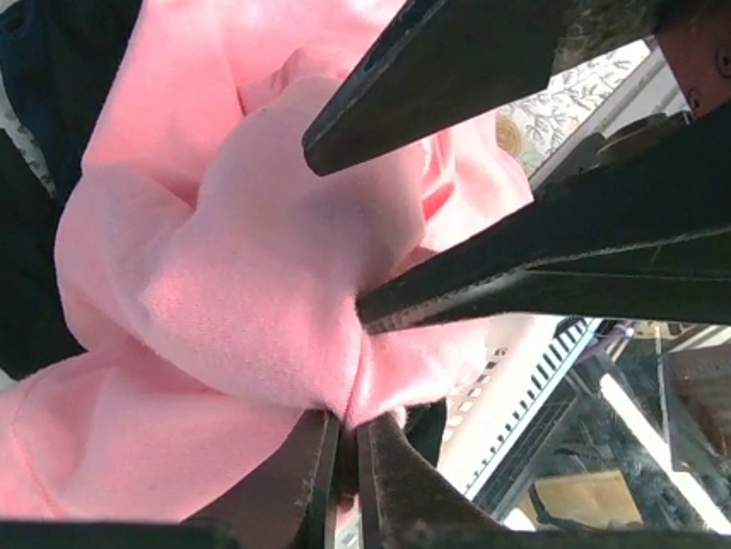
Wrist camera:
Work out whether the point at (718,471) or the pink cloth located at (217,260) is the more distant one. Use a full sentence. Of the point at (718,471) and the pink cloth located at (217,260), the one sitting further away is the point at (718,471).
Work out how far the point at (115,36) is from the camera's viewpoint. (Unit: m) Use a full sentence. The point at (115,36) appears at a camera distance of 0.319 m.
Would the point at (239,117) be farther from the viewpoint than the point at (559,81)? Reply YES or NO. NO
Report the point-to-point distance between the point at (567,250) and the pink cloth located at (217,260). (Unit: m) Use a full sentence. Measured point to point, the point at (567,250) and the pink cloth located at (217,260) are 0.076 m apart.
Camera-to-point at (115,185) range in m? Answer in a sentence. The distance between the camera and the point at (115,185) comes out to 0.216 m.
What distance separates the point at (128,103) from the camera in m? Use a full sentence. The image puts the point at (128,103) at a depth of 0.247 m.
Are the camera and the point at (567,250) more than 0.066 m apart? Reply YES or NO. YES
